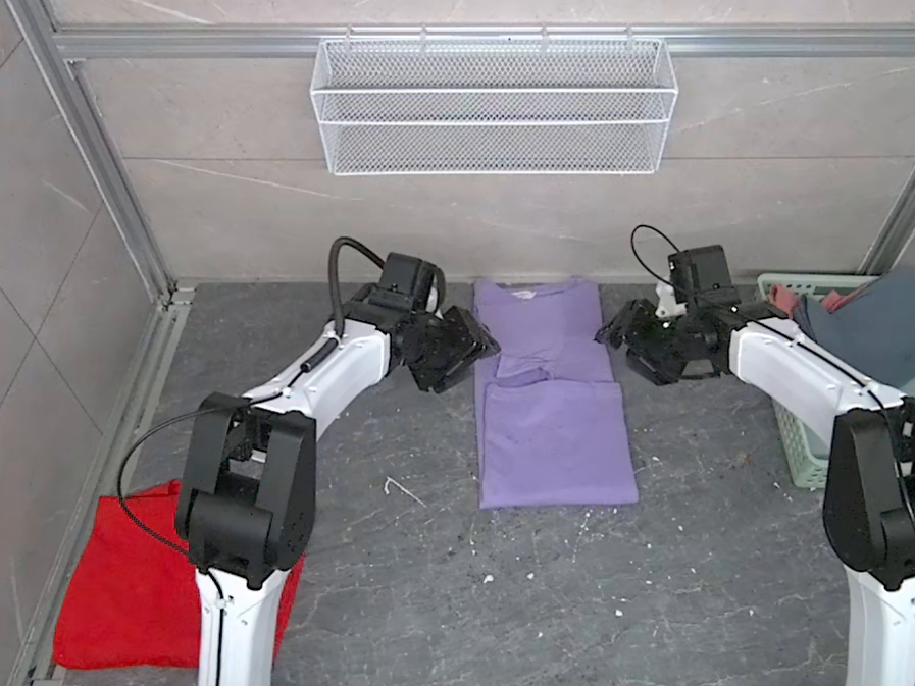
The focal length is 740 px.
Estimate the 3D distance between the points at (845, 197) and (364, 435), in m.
0.81
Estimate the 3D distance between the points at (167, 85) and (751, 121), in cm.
79.8
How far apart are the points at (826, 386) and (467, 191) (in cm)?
65.7
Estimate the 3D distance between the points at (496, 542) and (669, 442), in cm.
28.5
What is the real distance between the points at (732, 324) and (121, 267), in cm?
93.1
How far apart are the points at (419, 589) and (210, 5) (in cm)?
75.7
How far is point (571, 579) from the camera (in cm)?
91.4
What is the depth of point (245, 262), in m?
1.23
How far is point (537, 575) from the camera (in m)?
0.91
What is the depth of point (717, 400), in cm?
108.6
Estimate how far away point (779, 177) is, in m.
1.11
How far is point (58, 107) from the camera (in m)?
0.97
